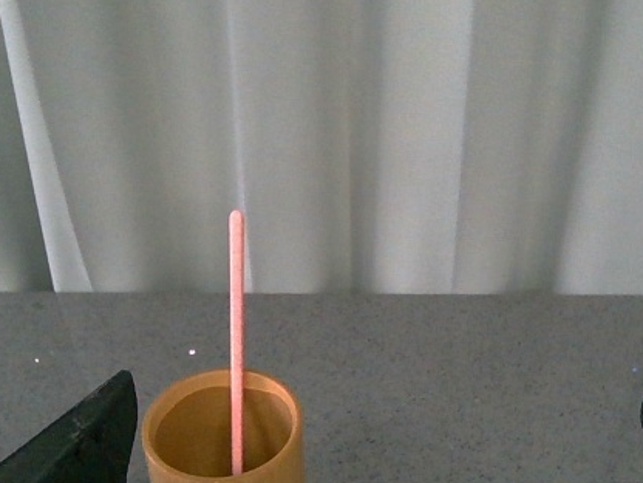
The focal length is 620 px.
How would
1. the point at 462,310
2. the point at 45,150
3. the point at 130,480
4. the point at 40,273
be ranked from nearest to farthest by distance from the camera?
the point at 130,480, the point at 45,150, the point at 462,310, the point at 40,273

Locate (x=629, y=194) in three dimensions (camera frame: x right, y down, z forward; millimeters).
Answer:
(297, -45, 589)

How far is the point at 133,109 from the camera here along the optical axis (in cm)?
57.4

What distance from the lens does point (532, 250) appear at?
0.636m

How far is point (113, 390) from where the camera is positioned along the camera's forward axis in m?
0.093

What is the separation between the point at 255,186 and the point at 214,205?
7.7 centimetres

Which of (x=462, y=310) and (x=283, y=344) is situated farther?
(x=462, y=310)

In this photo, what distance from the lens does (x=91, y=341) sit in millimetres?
581

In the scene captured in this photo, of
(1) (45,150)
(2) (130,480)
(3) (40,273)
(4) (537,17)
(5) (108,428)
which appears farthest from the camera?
(3) (40,273)

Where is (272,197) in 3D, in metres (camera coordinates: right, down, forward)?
(-0.046, -0.042, 0.590)

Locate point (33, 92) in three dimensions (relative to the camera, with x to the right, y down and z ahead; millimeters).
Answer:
(-248, -128, 531)

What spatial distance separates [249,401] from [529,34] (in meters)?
0.386

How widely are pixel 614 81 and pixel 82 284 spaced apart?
0.555 m

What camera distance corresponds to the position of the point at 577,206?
0.606 metres

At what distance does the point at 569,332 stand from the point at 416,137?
23.5cm

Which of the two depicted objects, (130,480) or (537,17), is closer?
(130,480)

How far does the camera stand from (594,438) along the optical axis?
463 millimetres

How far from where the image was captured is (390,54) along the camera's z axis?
0.535m

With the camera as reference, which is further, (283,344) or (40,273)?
(40,273)

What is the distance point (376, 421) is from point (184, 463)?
185 mm

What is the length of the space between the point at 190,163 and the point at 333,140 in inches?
5.84

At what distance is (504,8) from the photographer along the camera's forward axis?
504 millimetres

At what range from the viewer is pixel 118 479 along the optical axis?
9.3cm
